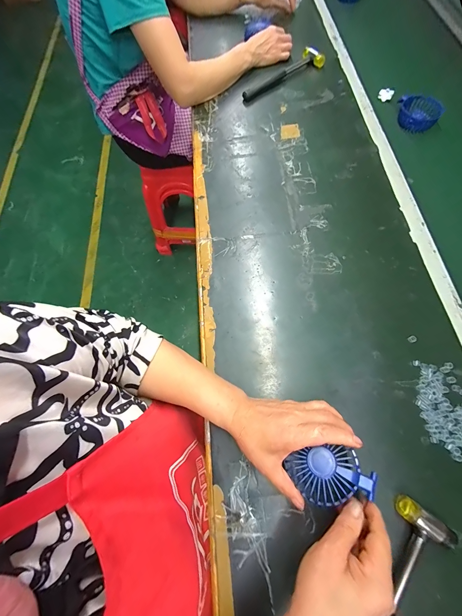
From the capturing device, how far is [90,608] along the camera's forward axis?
0.19 meters

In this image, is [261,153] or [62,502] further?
[261,153]

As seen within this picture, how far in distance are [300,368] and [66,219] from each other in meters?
1.55

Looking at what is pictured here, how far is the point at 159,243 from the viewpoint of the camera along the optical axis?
1.27 metres

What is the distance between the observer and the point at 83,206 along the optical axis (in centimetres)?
142.8

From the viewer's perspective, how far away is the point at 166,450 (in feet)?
0.98

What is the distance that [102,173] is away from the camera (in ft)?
4.82

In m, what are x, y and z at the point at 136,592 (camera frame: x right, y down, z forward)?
(-0.075, 0.226, 0.200)

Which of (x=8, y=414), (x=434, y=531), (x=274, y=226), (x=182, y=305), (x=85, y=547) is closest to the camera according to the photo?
(x=8, y=414)

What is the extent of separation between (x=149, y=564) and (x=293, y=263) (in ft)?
1.41

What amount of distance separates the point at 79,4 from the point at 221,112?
0.36m

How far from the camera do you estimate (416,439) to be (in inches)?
13.77

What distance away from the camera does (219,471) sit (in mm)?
353

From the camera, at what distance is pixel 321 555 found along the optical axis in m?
0.25

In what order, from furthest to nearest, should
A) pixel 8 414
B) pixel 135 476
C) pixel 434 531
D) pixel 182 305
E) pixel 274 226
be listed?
pixel 182 305 → pixel 274 226 → pixel 434 531 → pixel 135 476 → pixel 8 414

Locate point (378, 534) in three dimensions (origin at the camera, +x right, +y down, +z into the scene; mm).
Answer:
(152, 232, 258)

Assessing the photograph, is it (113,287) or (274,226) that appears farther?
(113,287)

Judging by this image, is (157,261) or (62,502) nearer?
(62,502)

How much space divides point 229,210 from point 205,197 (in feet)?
0.19

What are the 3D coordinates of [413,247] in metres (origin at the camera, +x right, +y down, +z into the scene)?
(0.326, -0.108, 0.451)

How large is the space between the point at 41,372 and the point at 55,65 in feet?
8.66

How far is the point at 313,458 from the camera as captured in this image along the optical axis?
300 mm

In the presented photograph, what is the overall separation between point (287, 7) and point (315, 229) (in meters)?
0.77
